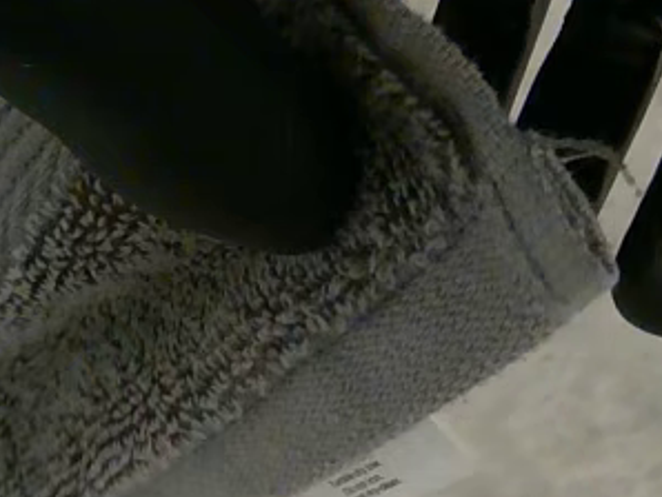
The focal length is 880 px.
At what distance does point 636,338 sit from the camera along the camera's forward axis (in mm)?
644

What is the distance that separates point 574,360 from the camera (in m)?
0.658

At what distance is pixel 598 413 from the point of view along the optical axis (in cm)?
65.2

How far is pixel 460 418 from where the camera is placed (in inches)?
26.92

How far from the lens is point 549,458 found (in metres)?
0.662

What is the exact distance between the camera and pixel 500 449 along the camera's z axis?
0.673 metres

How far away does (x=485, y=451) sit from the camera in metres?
0.677

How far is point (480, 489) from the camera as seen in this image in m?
0.677
